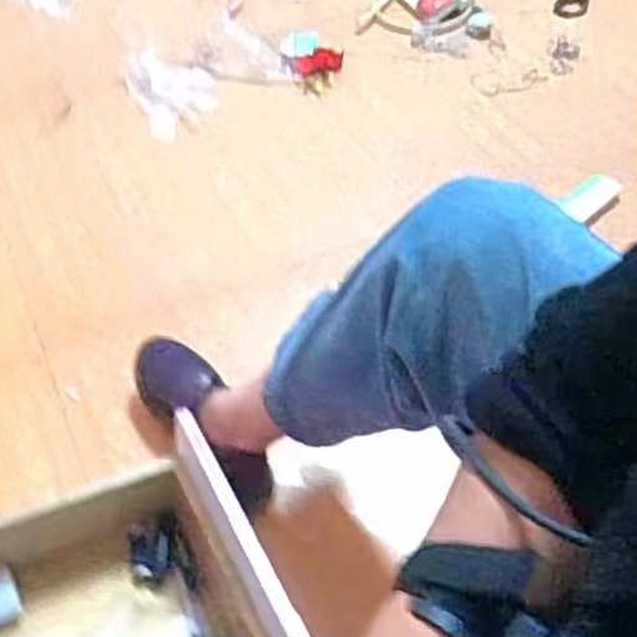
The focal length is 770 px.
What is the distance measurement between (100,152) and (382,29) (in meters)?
0.585

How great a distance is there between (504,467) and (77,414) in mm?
679

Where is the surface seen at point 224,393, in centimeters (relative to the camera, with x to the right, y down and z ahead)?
(-10.2, 8.0, 80.9)

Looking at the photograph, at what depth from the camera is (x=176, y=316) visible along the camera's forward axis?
3.316 ft

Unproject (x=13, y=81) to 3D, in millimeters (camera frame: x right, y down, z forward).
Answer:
(-543, -420, 1328)

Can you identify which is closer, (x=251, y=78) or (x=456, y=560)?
(x=456, y=560)

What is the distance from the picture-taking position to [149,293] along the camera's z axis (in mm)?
1028

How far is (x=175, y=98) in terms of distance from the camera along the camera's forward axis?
4.376 feet

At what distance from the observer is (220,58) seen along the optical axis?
1386 millimetres

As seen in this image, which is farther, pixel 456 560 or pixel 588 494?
pixel 588 494

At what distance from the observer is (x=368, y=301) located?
0.579 metres

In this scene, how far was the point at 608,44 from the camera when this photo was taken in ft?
4.642

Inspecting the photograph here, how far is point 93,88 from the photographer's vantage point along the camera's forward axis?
4.250 ft

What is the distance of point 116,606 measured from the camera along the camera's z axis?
0.672 meters

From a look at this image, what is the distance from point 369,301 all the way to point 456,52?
994 mm

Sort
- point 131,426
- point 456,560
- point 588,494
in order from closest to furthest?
point 456,560
point 588,494
point 131,426

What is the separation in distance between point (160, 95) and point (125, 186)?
246 millimetres

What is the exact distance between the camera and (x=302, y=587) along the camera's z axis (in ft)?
2.462

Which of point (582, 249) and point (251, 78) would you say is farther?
point (251, 78)

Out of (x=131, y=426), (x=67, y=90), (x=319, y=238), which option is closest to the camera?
(x=131, y=426)

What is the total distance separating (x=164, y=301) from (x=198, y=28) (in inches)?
25.57

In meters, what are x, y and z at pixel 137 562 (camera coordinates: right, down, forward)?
(-0.171, 0.229, 0.700)

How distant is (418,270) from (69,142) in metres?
0.868
